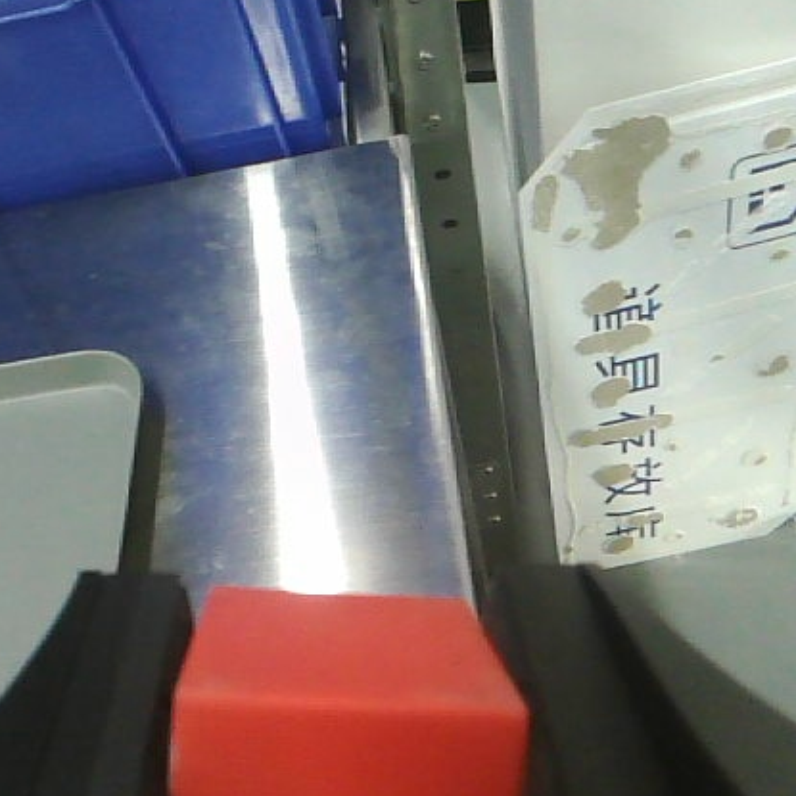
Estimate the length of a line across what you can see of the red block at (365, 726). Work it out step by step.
Actual span ≈ 3.3 cm
Endpoints: (173, 726), (528, 726)
Apparent span = 528 - 173 = 355 px
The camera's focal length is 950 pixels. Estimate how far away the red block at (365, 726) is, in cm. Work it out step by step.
Depth = focal length · actual span / apparent span = 950 · 3.3 / 355 = 8.8 cm
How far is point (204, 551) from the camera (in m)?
0.387
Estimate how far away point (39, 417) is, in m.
0.453
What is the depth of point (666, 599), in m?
1.186
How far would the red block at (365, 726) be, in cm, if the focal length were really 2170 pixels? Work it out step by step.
Depth = focal length · actual span / apparent span = 2170 · 3.3 / 355 = 20.2 cm
